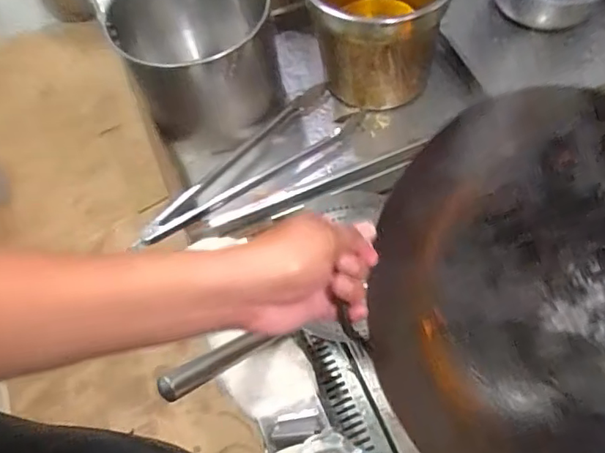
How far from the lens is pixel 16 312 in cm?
41.9

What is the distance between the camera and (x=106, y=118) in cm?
201.1

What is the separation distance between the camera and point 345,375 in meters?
0.805

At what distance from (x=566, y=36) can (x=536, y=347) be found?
0.644 metres

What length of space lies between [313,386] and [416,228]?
0.276 m

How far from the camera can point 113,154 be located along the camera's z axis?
1.945 m

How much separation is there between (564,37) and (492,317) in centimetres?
64.9

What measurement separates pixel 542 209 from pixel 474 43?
1.614 ft

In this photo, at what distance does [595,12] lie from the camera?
99.6 centimetres

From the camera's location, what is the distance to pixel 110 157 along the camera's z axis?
6.373 feet

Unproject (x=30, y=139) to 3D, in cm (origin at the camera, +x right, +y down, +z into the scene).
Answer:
(-96.3, -30.9, 209.7)

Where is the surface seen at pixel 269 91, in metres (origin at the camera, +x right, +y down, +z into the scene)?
(-0.051, -0.216, 0.916)

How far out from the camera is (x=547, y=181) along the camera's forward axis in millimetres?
640

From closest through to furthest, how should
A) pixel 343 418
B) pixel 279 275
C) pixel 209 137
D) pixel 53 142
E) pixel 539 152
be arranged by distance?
pixel 279 275
pixel 539 152
pixel 343 418
pixel 209 137
pixel 53 142

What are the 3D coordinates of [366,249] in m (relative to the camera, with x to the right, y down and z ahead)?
(0.055, 0.020, 0.476)

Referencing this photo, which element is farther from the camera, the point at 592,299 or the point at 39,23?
the point at 39,23

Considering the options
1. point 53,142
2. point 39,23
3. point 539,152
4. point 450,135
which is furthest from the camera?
point 39,23

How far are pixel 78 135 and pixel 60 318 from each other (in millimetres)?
1781

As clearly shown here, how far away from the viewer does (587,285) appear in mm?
660

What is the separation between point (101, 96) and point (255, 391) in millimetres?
1603

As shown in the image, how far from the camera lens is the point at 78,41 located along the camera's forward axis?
86.48 inches

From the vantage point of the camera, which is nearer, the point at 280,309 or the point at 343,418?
the point at 280,309

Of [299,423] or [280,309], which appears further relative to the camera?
[299,423]
